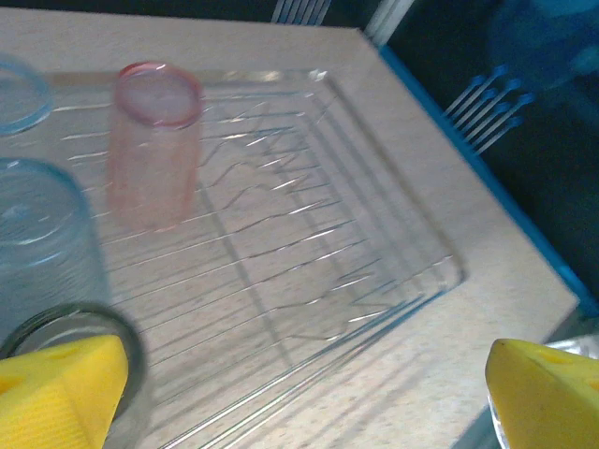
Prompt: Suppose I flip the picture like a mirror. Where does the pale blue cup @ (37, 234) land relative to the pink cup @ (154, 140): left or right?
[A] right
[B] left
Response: [A]

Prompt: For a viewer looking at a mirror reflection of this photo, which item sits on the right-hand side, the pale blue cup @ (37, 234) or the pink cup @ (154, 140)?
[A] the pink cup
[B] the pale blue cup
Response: [B]

